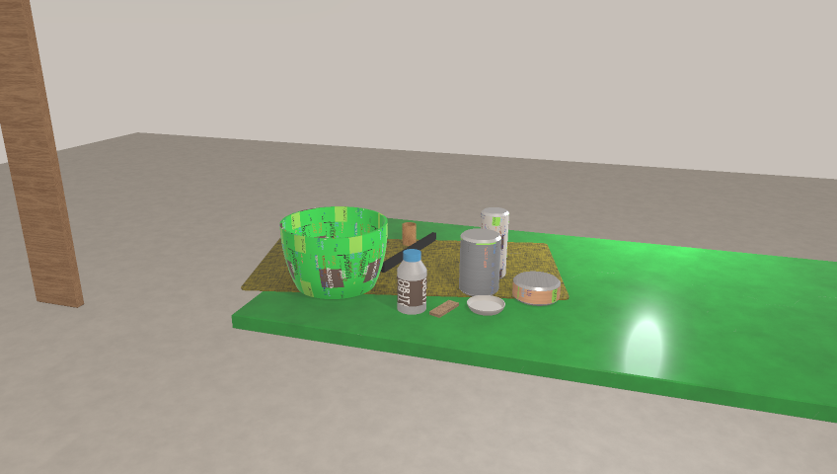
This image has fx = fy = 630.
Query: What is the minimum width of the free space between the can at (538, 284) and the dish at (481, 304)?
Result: 3.0 cm
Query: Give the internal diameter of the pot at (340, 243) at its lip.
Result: 18.9 cm
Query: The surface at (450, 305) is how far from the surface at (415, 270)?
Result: 10.0 cm
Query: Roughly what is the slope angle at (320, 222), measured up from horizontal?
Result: 86 deg
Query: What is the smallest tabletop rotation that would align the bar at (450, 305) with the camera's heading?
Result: 36 deg
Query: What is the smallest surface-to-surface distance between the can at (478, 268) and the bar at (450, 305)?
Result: 3.9 cm
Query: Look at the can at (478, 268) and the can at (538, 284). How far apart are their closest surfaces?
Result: 2.6 cm
